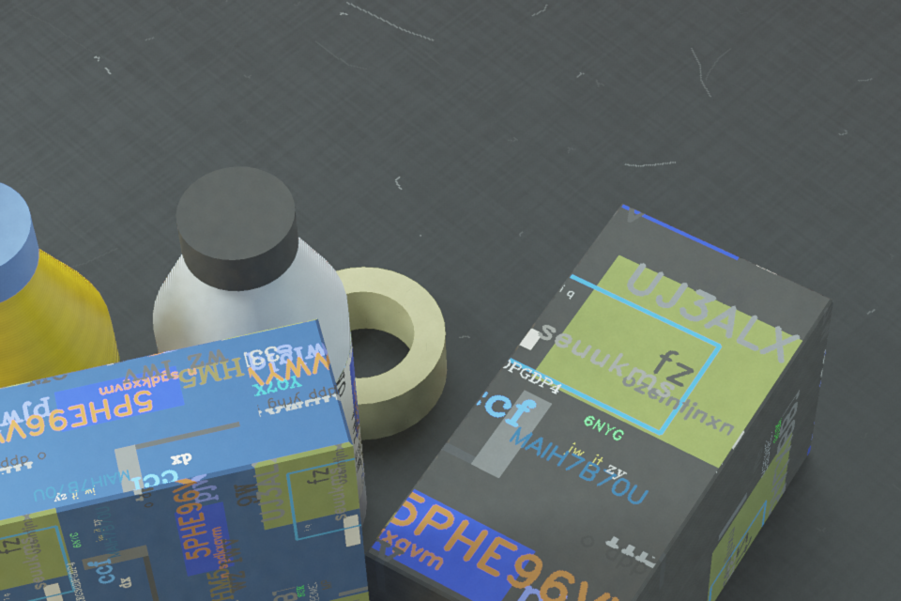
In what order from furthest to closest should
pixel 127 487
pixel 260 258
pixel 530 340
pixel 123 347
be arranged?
pixel 123 347 → pixel 530 340 → pixel 260 258 → pixel 127 487

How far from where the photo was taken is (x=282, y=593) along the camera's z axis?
0.616 metres

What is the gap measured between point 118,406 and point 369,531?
0.189m

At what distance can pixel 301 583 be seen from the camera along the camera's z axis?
0.615 metres

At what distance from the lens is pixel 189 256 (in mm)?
652

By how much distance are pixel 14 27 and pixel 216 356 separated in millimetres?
324

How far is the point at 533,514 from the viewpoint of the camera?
66.9 cm

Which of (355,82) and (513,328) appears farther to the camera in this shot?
(355,82)

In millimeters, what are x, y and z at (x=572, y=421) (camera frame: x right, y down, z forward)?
(32, 32, 686)

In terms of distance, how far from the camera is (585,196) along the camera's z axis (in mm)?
830

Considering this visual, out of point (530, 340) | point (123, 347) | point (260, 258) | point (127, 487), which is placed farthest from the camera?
point (123, 347)

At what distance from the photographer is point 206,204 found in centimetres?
65.4

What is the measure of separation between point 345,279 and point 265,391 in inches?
8.20

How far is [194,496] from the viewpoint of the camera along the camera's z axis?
57.4 cm

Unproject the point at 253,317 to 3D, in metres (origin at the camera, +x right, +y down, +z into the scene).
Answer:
(-0.050, 0.004, 0.661)

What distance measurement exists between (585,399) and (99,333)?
0.426ft

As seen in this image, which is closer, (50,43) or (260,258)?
(260,258)

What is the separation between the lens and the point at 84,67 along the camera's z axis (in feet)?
2.849

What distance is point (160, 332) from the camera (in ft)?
2.229

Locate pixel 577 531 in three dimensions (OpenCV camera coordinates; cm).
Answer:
(3.3, 5.9, 66.6)

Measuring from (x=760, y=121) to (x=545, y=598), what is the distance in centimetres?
24.6

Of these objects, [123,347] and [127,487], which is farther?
[123,347]

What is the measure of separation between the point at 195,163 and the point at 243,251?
0.202 m
